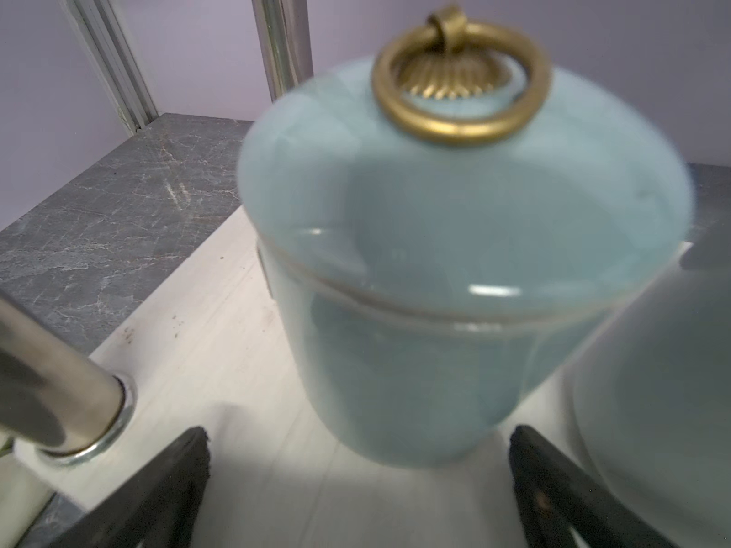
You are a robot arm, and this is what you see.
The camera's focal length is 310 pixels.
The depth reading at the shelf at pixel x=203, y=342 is 125 mm.
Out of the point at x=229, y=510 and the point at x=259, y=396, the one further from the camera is the point at x=259, y=396.
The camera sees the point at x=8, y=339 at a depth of 71 mm.
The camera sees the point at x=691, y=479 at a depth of 74 mm.
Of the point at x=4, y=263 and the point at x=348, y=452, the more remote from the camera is the point at x=4, y=263.
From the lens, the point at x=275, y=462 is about 99 mm away.
